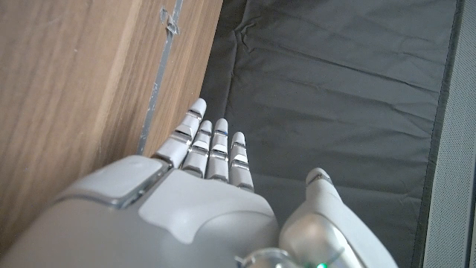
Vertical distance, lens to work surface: 11.0 cm
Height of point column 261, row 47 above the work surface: 14.7 cm
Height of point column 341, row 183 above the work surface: 50.3 cm
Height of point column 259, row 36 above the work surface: 13.3 cm
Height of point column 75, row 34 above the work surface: 0.0 cm
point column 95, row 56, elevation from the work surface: 0.0 cm
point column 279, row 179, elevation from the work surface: 29.5 cm
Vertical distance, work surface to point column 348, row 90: 46.7 cm
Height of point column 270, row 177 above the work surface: 26.4 cm
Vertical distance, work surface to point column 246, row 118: 15.0 cm
